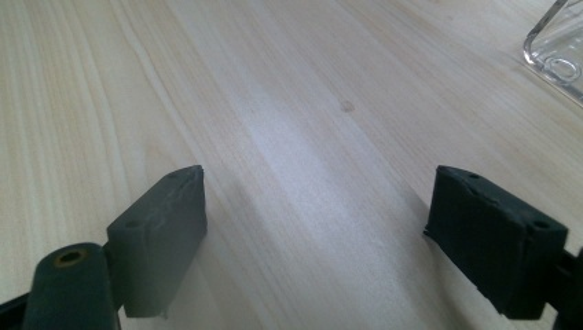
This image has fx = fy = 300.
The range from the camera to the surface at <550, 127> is 12.3 cm.
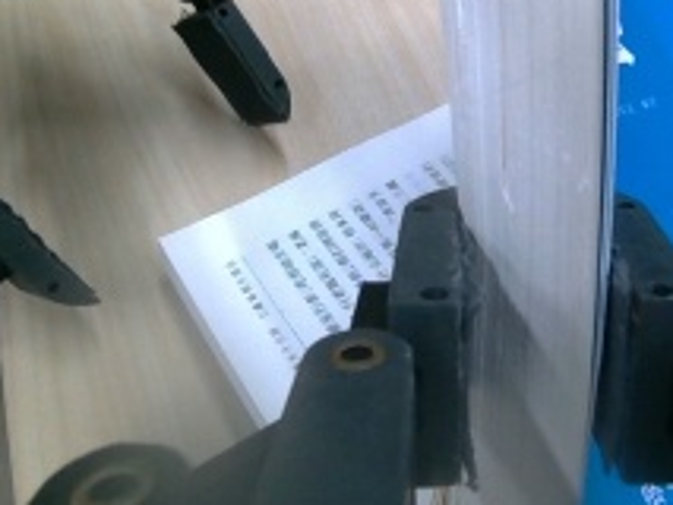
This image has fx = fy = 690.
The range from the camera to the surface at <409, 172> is 22.0 cm.
